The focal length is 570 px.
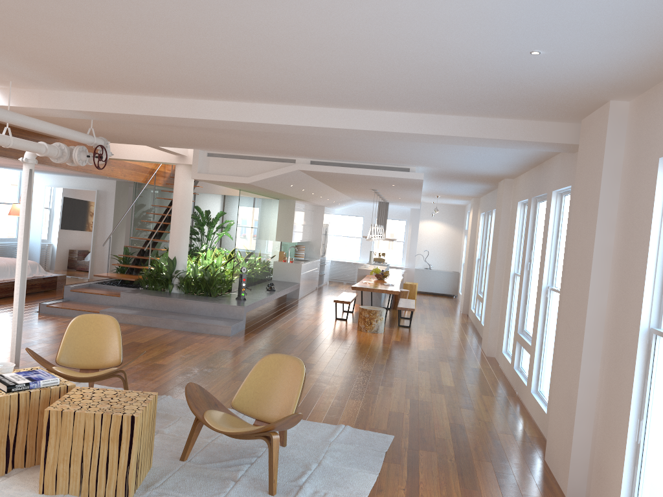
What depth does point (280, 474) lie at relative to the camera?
4002mm

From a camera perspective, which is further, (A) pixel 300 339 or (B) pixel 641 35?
(A) pixel 300 339

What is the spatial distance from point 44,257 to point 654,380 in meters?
13.4

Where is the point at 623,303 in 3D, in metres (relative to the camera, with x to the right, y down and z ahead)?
(1.87, 0.36, 3.68)

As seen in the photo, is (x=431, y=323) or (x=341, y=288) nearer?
(x=431, y=323)

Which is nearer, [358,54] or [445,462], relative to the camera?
[358,54]

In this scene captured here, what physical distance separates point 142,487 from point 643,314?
324 cm

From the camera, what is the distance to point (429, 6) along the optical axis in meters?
2.61

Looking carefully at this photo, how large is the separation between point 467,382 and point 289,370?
3455mm

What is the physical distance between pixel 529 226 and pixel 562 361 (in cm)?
287

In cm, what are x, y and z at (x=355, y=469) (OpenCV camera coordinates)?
(18, 160, 417)

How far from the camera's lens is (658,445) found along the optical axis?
316 centimetres

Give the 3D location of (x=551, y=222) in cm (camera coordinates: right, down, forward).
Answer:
(229, -27, 598)

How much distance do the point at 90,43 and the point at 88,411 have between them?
2.33 metres

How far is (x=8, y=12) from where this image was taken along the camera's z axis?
10.7 feet

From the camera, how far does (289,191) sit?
10497 mm

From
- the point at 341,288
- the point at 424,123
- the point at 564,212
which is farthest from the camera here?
the point at 341,288

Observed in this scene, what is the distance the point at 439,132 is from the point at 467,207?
38.5ft

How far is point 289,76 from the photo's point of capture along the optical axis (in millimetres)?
4110

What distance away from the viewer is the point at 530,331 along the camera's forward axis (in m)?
6.74

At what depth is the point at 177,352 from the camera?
23.7 ft

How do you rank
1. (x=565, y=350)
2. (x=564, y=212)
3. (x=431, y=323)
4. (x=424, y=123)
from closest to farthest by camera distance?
(x=565, y=350) → (x=424, y=123) → (x=564, y=212) → (x=431, y=323)

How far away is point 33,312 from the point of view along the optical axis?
8905 mm
